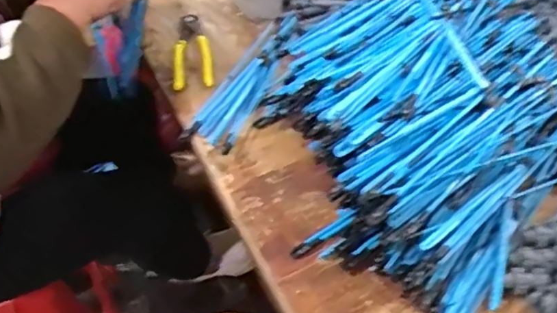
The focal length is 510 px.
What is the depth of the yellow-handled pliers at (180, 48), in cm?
71.2
